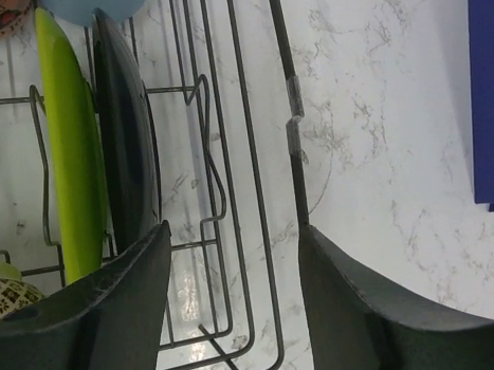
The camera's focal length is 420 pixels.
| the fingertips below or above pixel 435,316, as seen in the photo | above |
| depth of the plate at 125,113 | 16.1 cm |
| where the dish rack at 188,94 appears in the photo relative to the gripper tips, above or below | above |
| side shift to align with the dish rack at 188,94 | left: 3.5 cm |
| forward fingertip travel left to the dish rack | 17.3 cm |
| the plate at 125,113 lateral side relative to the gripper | left |
